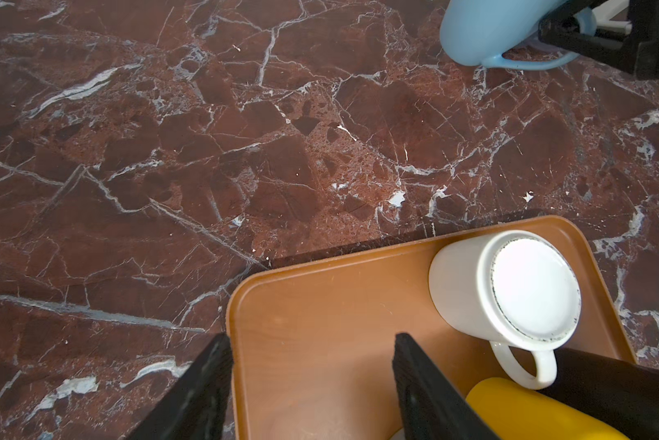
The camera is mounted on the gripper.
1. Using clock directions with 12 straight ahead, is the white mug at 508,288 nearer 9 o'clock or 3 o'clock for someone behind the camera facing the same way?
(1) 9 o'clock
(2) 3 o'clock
2
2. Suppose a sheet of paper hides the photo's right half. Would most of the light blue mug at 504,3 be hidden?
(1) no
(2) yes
2
